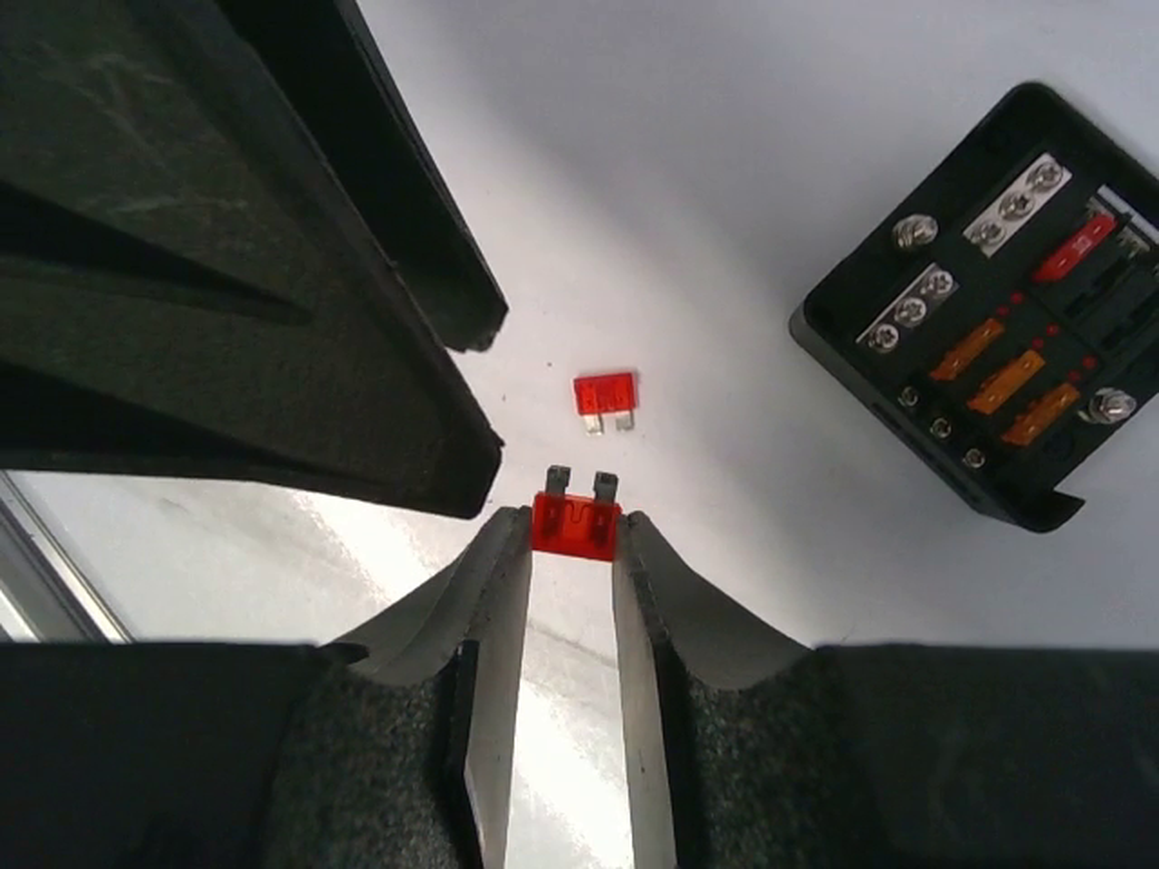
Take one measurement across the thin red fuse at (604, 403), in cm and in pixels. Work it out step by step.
Real span ≈ 1.9 cm
Endpoints: (576, 407), (635, 399)
Span in the image = √((635 - 576)² + (407 - 399)²) = 60 px
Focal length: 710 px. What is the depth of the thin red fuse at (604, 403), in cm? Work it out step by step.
Distance = focal length × real span / span in the image = 710 × 1.9 / 60 = 22.5 cm
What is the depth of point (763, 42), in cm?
22.3
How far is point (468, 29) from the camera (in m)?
0.237
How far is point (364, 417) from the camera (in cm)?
9.0
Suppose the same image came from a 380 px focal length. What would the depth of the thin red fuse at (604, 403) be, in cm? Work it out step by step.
Distance = focal length × real span / span in the image = 380 × 1.9 / 60 = 12.0 cm
